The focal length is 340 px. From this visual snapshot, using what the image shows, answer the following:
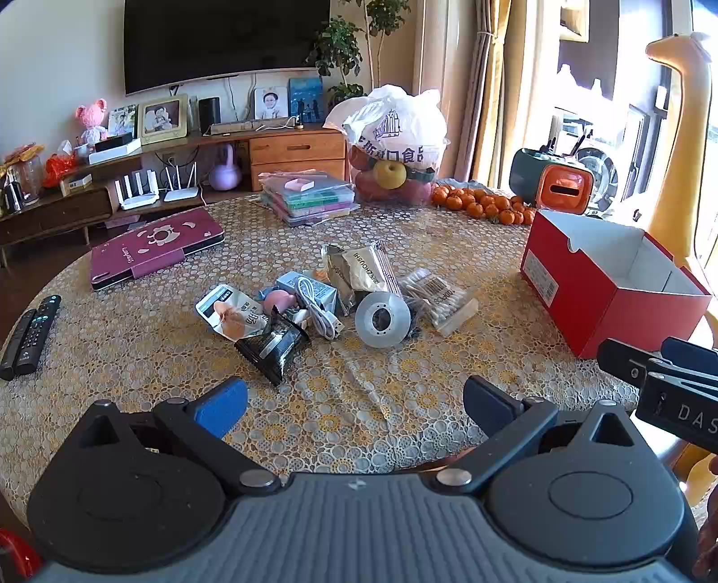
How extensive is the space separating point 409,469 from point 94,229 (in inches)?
87.58

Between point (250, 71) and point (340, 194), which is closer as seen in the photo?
point (340, 194)

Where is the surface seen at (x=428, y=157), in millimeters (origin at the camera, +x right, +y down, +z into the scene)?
(147, -284, 626)

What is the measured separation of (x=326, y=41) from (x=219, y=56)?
61.9cm

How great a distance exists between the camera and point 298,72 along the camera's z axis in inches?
64.50

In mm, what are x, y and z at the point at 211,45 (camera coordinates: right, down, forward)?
(-796, -1403, 1336)

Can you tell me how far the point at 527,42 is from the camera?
115.4 centimetres

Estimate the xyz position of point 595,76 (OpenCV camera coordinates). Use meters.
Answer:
(1.603, -1.484, 1.429)

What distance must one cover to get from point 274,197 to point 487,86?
137.6cm

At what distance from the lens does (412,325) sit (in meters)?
0.378

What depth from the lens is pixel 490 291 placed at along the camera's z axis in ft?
1.499

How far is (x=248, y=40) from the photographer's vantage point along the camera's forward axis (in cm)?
138.1

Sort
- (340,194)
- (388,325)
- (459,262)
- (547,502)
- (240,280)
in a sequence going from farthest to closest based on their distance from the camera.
(340,194) → (459,262) → (240,280) → (388,325) → (547,502)

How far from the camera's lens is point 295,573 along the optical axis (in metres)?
0.037

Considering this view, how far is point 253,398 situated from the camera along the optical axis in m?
0.301

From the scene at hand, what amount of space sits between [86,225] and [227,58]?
4.115 feet

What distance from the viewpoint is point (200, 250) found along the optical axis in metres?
0.525

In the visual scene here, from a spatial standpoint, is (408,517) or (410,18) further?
(410,18)

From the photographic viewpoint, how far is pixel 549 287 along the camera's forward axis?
416mm

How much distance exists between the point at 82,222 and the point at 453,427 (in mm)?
2105

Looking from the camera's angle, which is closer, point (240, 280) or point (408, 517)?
point (408, 517)

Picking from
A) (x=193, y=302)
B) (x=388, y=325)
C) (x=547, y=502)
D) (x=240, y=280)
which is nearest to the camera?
(x=547, y=502)

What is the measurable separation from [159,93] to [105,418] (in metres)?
2.170
